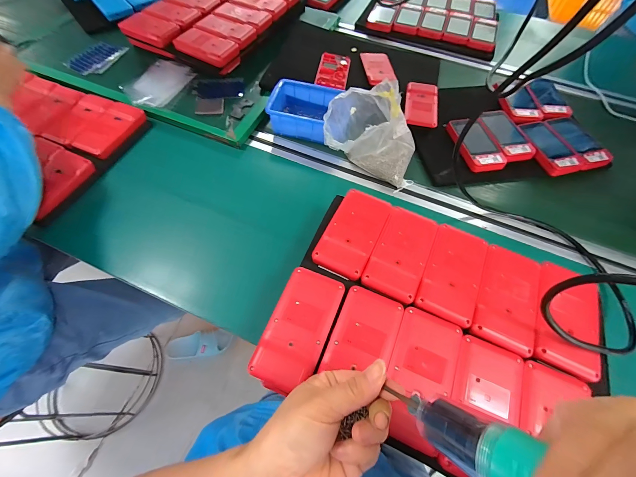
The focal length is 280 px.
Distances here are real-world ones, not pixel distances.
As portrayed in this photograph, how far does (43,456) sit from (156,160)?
4.776 ft

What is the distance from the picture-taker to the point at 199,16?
59.8 centimetres

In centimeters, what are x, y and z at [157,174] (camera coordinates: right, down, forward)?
(-29.1, -11.5, 50.6)

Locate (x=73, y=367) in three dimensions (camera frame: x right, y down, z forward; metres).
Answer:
(-0.460, 0.244, 0.524)

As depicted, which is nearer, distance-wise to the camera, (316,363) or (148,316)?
(316,363)

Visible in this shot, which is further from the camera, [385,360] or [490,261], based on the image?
[490,261]

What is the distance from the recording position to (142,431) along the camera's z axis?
930 millimetres

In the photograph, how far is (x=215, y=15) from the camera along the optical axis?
0.598 meters

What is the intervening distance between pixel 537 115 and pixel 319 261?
1.820ft

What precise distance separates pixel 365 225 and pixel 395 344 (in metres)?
0.142

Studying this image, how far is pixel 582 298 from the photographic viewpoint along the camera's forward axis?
12.38 inches

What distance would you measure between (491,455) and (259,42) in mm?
757

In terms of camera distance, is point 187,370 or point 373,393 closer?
point 373,393

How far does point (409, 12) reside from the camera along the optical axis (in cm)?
73.8

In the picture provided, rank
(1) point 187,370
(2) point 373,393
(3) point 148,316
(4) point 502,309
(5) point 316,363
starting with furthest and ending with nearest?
1. (1) point 187,370
2. (3) point 148,316
3. (4) point 502,309
4. (5) point 316,363
5. (2) point 373,393

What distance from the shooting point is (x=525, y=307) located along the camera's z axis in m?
0.307

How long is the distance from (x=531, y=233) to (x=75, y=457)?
1.852 m

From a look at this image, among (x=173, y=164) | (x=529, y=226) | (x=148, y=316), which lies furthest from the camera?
(x=148, y=316)

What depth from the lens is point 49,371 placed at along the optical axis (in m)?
0.487

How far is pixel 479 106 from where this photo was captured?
57.0 cm

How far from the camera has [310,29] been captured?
2.244 ft

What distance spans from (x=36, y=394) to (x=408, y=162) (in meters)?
0.786

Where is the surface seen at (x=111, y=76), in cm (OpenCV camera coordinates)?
(-44.2, -34.5, 59.6)
